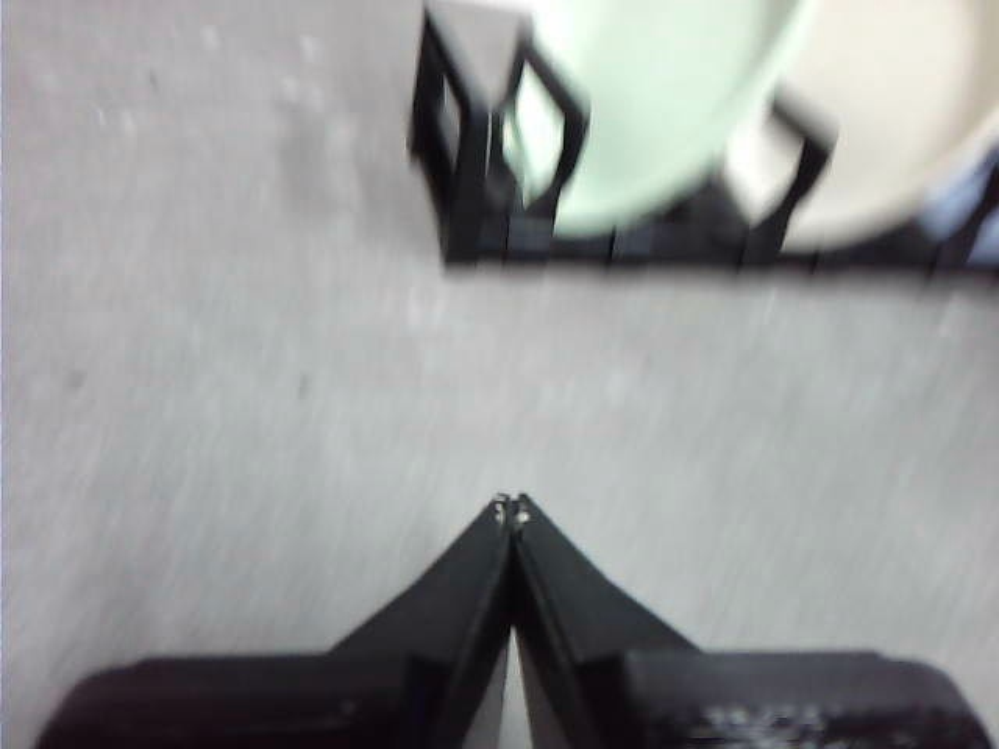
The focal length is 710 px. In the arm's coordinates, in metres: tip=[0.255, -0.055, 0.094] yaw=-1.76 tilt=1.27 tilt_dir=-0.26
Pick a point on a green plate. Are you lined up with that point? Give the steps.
Green plate: at (656, 110)
Spot straight below the gripper: (438, 725)
Gap right in the picture ≈ 0.071 m
Gap up in the picture ≈ 0.265 m
Picture right, in the arm's axes = (cos(yaw), sin(yaw)) = (cos(-1.76), sin(-1.76)) = (-0.188, -0.982)
Picture up, in the arm's axes = (-sin(yaw), cos(yaw)) = (0.982, -0.188)
Move = gap right * picture right + gap up * picture up = 0.071 * (-0.188, -0.982) + 0.265 * (0.982, -0.188) = (0.247, -0.120) m
Goal = tip + move = (0.255, -0.055) + (0.247, -0.120) = (0.502, -0.175) m
Length of the move = sqrt(0.247^2 + (-0.120)^2) = 0.275 m
Lined up (within 0.02 m)? 0.275 >= 0.02, so no
